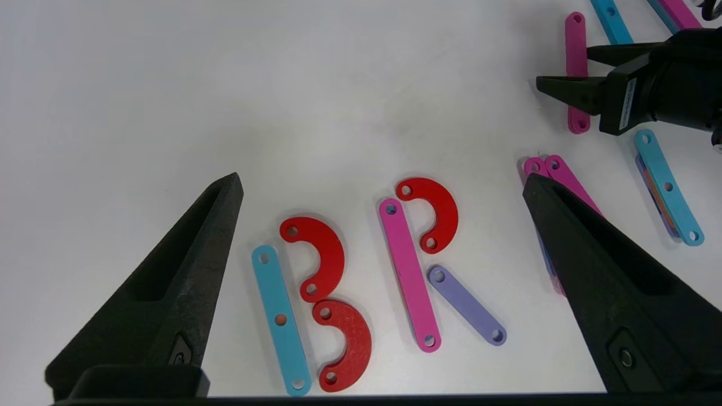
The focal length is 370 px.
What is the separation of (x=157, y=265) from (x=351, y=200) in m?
0.238

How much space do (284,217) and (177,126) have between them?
12.2 cm

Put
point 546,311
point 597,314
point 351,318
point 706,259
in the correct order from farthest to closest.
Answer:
1. point 706,259
2. point 546,311
3. point 351,318
4. point 597,314

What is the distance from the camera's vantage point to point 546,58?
36.4 centimetres

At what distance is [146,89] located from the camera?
12.41 inches

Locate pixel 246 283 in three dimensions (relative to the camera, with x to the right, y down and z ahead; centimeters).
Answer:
(-9.1, 6.9, 29.8)

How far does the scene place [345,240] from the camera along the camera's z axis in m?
0.313

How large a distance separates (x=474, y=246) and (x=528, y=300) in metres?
0.069

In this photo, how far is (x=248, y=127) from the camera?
319 mm

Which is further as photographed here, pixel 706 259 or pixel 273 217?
pixel 706 259

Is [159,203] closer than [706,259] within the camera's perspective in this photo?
Yes

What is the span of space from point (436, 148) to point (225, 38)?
21.8 cm

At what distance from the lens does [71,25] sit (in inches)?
12.53

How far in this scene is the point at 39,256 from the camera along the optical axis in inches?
11.22

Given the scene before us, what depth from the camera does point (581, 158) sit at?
1.149 ft

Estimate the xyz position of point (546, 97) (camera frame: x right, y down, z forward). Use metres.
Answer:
(0.186, -0.101, 0.356)

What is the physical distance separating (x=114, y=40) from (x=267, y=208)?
0.204 metres

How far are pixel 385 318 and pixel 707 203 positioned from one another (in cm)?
34.3

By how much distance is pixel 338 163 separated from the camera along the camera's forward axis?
322mm

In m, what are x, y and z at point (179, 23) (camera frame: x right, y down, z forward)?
(-0.162, -0.161, 0.329)

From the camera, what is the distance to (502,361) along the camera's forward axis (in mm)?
312

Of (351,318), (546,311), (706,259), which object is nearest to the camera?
(351,318)

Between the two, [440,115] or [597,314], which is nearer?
[597,314]
